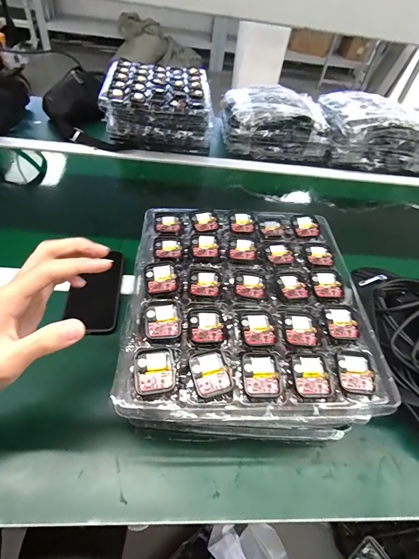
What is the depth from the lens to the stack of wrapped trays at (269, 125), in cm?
91.4
